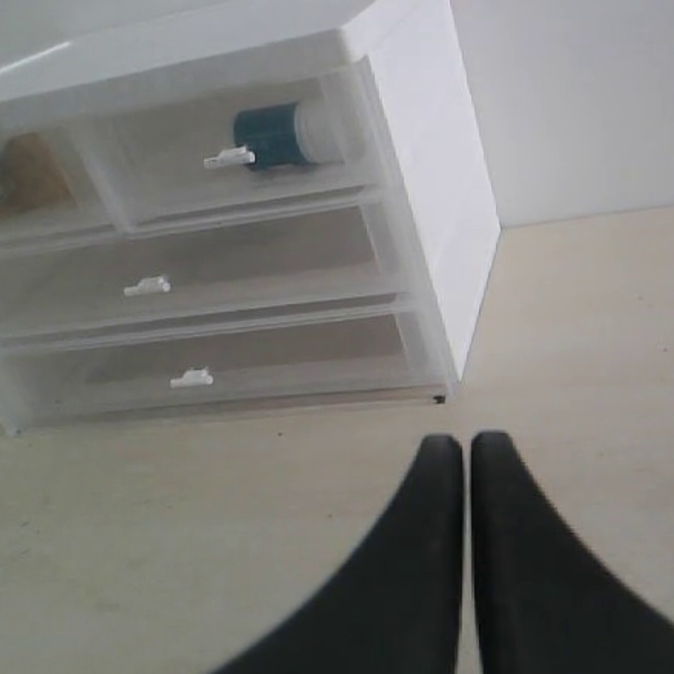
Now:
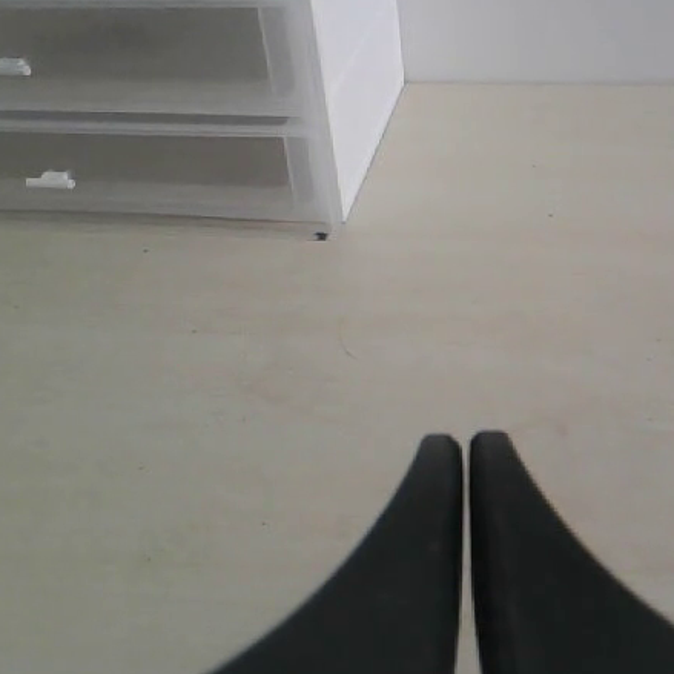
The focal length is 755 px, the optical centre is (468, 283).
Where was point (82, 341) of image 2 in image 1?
[229, 536]
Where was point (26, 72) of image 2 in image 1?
[166, 289]
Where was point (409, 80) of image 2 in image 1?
[505, 226]
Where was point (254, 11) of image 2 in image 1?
[356, 208]
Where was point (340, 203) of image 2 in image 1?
[453, 363]
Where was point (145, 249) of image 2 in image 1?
[278, 433]
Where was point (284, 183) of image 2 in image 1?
[399, 353]
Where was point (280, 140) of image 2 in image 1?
[391, 316]
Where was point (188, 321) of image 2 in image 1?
[323, 504]
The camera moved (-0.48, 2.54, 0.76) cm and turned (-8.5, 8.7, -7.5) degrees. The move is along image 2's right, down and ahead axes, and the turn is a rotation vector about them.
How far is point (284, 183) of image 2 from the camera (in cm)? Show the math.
Match in image 1: (399, 353)
Lens distortion: small
Corrected for the turn = (399, 353) rotated by (8.5, -8.7, 7.5) degrees = (280, 224)
Shift in y = 224 - 183 = 41 px
Pixels from centre = 224 - 283 = -59 px
Depth = (focal length * move down - pixels from centre * move ahead) / shift = (755 * 2.54 - (-59) * 0.76) / 41 = (1917.7 - (-44.84)) / 41 = 1962.54 / 41 = 47.9 cm
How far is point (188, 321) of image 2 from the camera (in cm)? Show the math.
Match in image 1: (323, 504)
Lens distortion: small
Corrected for the turn = (323, 504) rotated by (8.5, -8.7, 7.5) degrees = (185, 365)
Shift in y = 365 - 321 = 44 px
Pixels from centre = 365 - 283 = 82 px
Depth = (focal length * move down - pixels from centre * move ahead) / shift = (755 * 2.54 - 82 * 0.76) / 44 = (1917.7 - 62.32) / 44 = 1855.38 / 44 = 42.2 cm
